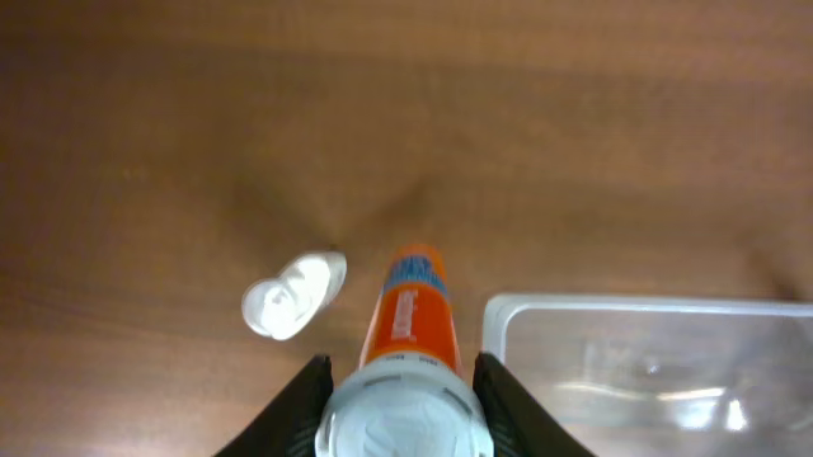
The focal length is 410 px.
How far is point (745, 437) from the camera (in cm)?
35.8
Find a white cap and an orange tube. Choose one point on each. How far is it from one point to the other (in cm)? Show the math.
White cap: at (283, 300), depth: about 22.6 cm
Orange tube: at (410, 325), depth: about 10.6 cm
Difference in the image plane: about 7.0 cm
Depth difference = 22.6 - 10.6 = 12.0 cm
Total distance = sqrt(difference in the image plane^2 + depth difference^2) = sqrt(7.0^2 + 12.0^2) = 13.9 cm
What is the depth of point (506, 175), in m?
0.37
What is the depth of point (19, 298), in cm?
37.0
